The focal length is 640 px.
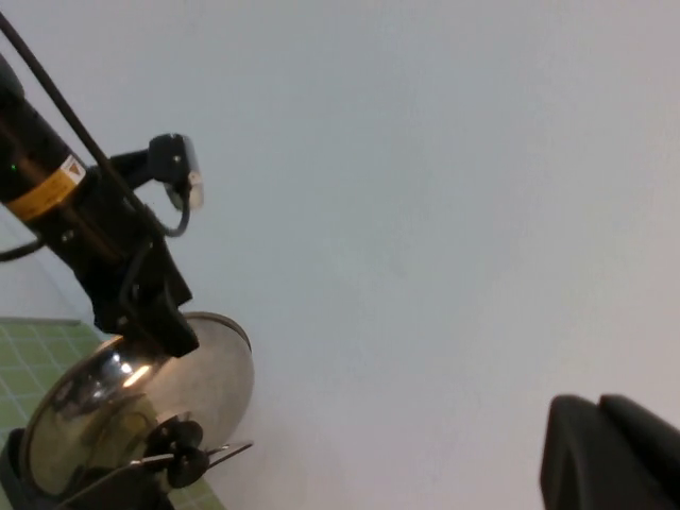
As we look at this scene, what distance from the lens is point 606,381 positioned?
0.546m

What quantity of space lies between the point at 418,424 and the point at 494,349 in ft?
0.353

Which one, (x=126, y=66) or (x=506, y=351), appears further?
(x=126, y=66)

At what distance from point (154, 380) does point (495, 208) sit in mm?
332

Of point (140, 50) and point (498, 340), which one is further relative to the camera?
point (140, 50)

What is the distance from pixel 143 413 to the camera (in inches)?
21.43

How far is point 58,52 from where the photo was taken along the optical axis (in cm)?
81.5

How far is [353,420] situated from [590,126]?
1.175ft

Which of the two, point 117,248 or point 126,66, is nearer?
point 117,248

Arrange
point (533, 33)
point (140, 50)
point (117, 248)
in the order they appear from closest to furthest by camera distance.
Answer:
point (117, 248), point (533, 33), point (140, 50)

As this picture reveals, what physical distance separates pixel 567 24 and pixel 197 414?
463 millimetres

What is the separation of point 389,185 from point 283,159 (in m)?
0.131

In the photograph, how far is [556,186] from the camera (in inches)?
21.98

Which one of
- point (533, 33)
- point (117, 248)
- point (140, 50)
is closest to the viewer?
point (117, 248)

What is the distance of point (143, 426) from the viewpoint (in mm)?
550

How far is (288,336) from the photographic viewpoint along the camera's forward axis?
27.74 inches

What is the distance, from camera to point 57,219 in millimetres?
405

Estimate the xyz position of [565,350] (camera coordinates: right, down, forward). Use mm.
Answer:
(196, 70, 559)

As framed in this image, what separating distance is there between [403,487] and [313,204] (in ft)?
0.982

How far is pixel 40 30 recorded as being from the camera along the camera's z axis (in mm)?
824

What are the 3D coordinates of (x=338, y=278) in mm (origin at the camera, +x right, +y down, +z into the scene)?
(0, 10, 667)

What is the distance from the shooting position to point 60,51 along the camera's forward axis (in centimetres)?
81.4

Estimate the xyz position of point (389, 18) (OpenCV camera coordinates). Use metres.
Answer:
(0.049, -0.240, 0.622)
